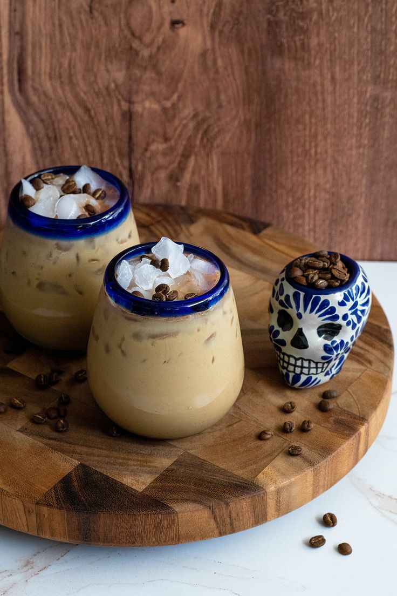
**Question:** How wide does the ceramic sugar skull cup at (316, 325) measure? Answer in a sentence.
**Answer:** The real width of the ceramic sugar skull cup at (316, 325) is roughly 5.8 cm.

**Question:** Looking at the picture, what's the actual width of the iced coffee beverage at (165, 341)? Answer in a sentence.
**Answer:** To fit around the iced coffee beverage at (165, 341), the fingers should spread 8.8 cm.

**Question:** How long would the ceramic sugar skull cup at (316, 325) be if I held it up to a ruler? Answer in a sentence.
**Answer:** End to end, the ceramic sugar skull cup at (316, 325) spans about 8.4 cm.

